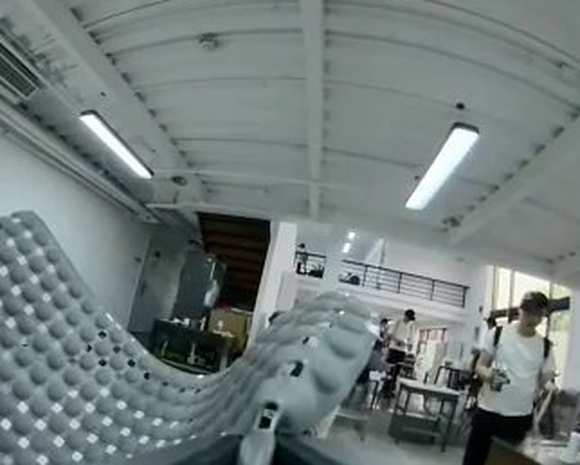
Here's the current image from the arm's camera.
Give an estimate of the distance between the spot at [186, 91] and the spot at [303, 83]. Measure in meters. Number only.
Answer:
0.96
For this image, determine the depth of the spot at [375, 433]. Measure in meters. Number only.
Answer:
2.67
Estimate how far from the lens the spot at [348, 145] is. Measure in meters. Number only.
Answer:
2.48
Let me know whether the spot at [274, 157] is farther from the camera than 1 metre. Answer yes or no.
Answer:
yes
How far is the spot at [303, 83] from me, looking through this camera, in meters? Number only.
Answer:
1.93
